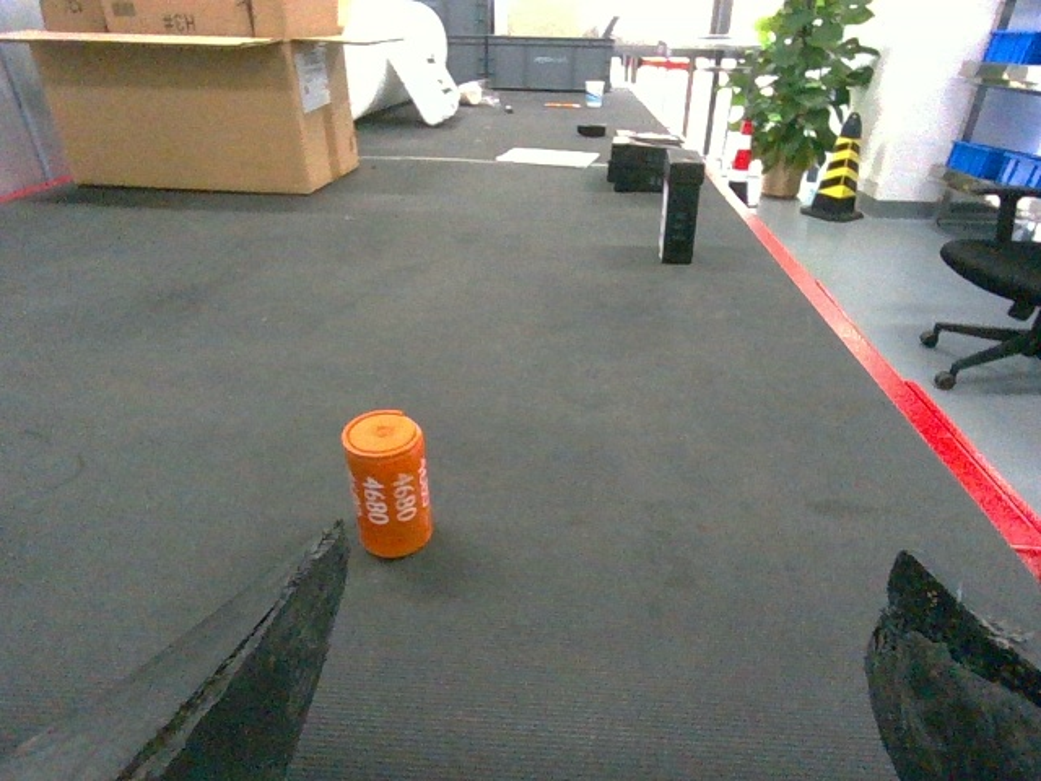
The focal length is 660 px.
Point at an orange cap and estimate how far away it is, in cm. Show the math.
Location: (389, 485)
Endpoints: (377, 411), (404, 555)
Span in the image = √((404 - 377)² + (555 - 411)²) = 147 px
Real span ≈ 8.9 cm
Distance from the camera = focal length × real span / span in the image = 660 × 8.9 / 147 = 40.0 cm
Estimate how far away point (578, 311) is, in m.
0.746
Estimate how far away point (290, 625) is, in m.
0.082
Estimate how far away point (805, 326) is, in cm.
72.5
